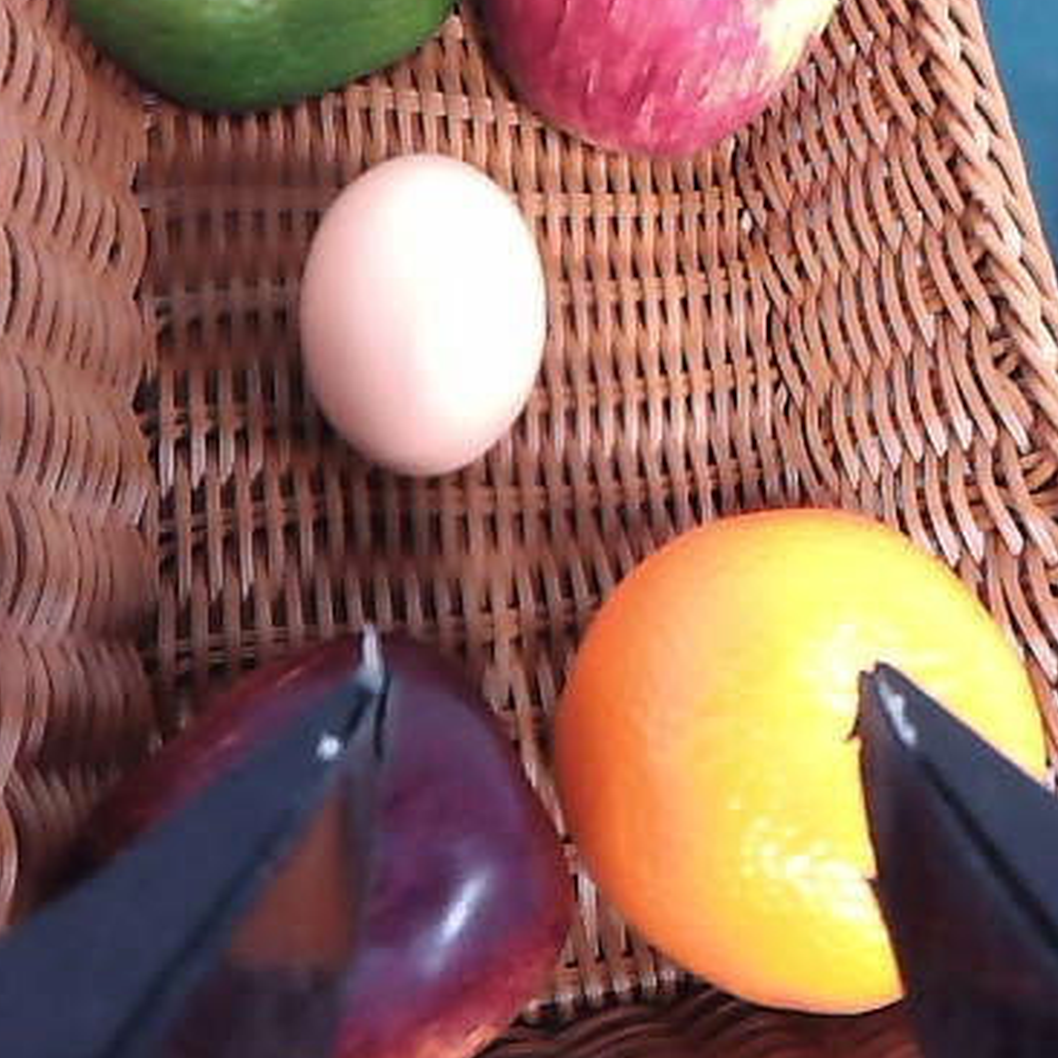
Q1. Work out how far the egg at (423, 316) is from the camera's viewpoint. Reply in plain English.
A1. The z-distance from the camera to the egg at (423, 316) is 22.0 centimeters.

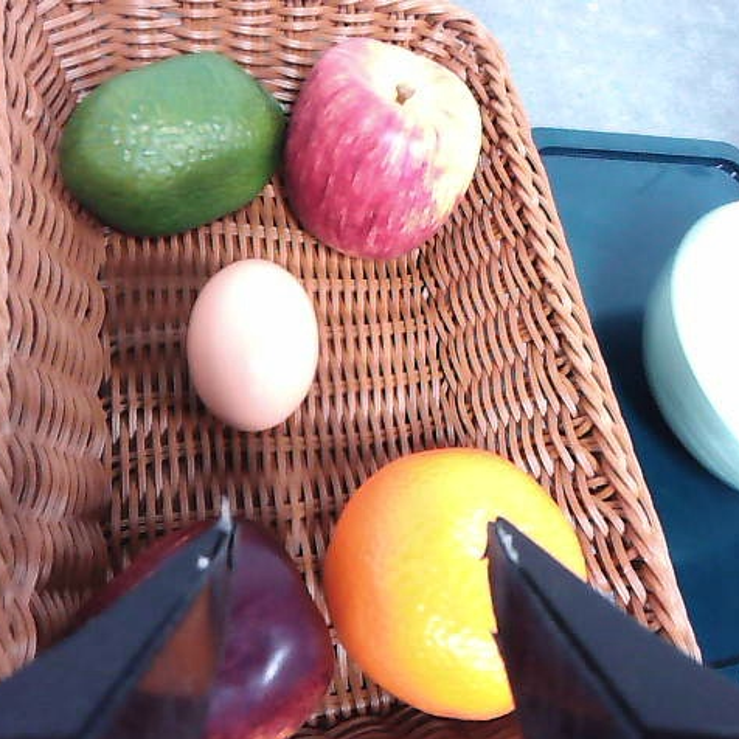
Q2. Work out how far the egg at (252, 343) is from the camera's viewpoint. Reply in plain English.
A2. The z-distance from the camera to the egg at (252, 343) is 22.1 centimeters.

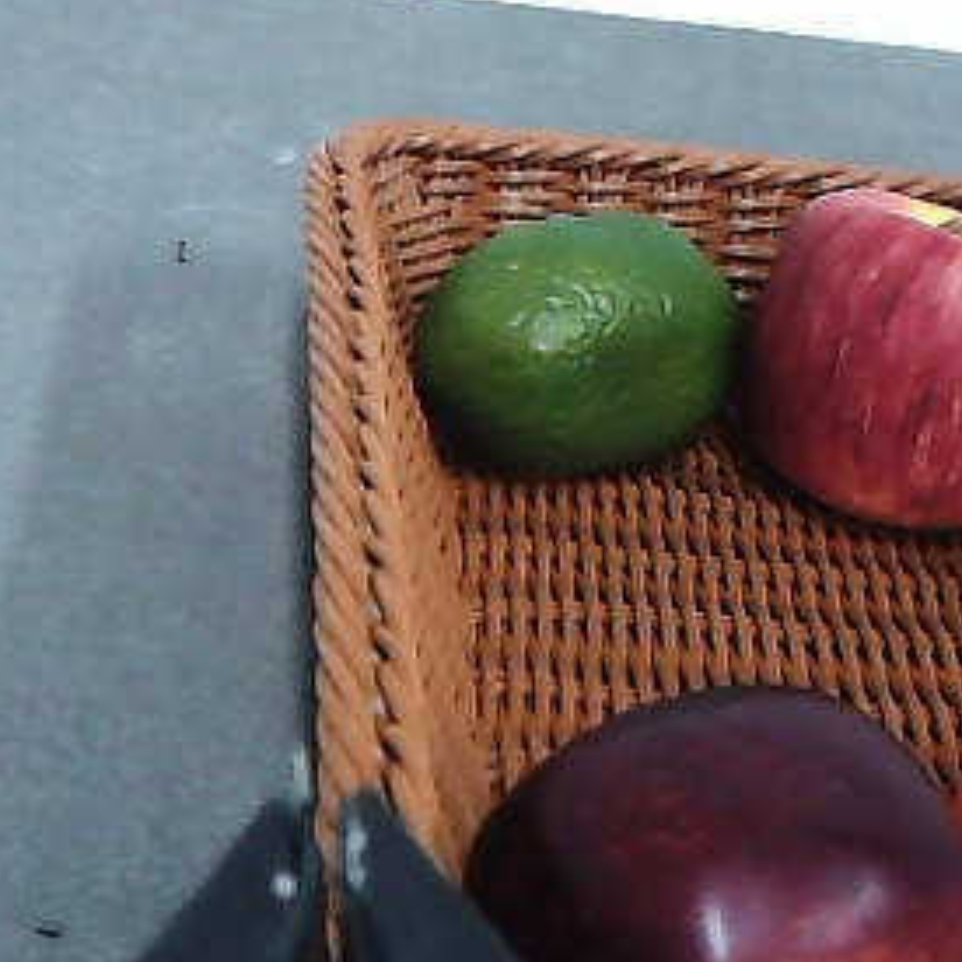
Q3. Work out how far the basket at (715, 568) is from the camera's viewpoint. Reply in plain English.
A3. The z-distance from the camera to the basket at (715, 568) is 34.4 centimeters.

